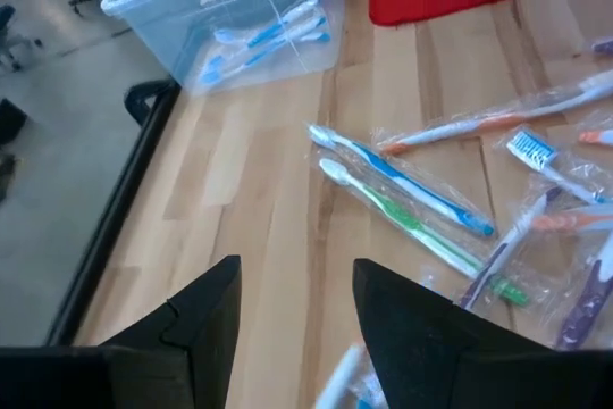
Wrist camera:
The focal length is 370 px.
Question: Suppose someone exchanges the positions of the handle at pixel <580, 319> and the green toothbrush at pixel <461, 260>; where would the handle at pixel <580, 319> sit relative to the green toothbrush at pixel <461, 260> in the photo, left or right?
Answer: left

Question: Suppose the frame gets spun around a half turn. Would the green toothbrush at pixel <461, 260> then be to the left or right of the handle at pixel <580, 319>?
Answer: right

